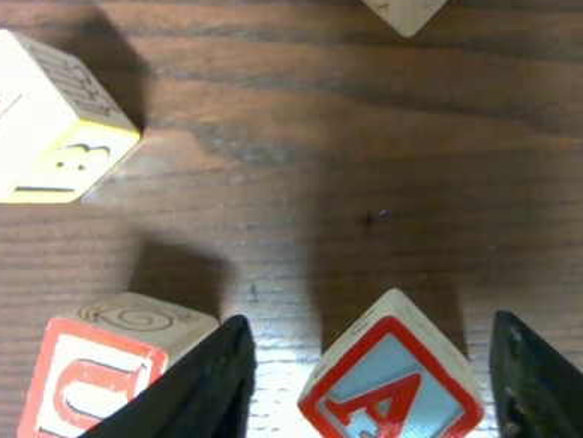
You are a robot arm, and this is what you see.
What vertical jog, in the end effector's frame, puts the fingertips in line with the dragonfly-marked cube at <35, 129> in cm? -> From the hand camera's perspective, the dragonfly-marked cube at <35, 129> is offset from the gripper centerline by 3.5 centimeters up.
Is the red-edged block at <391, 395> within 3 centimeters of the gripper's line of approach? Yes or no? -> yes
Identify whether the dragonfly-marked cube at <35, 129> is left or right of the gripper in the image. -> In the photo, the dragonfly-marked cube at <35, 129> is found to the left of the gripper.
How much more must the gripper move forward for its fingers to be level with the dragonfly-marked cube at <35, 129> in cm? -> In the gripper's forward direction, the gap from the tips to the dragonfly-marked cube at <35, 129> measures 3.4 centimeters.
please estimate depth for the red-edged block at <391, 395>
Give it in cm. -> The distance between the camera and the red-edged block at <391, 395> comes out to 10.0 centimeters.
